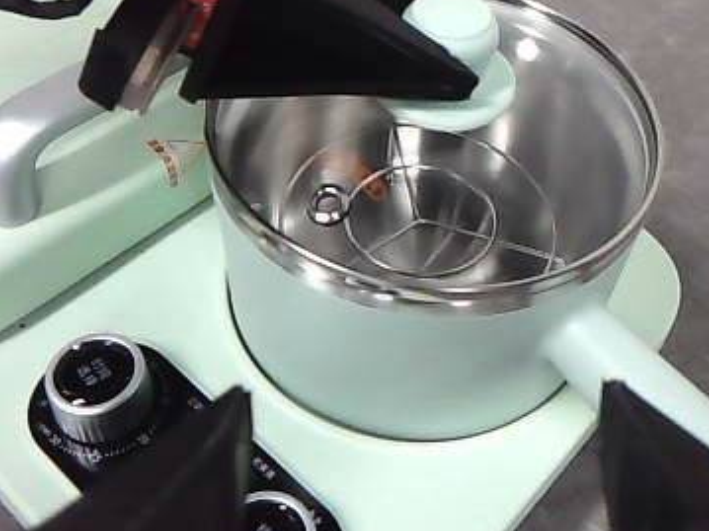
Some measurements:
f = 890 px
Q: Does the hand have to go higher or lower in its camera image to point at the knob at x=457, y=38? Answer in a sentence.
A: I'd say up.
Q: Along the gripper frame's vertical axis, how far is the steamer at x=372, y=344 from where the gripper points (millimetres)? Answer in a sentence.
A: Move the gripper 70 mm down.
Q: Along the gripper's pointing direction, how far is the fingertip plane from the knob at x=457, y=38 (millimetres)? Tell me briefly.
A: Around 166 mm to go.
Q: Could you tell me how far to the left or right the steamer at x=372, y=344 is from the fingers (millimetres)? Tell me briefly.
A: Probably 17 mm to the left.
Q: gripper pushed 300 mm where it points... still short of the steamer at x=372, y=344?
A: No
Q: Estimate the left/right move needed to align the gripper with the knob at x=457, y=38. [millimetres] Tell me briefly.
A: About 9 mm to the right.
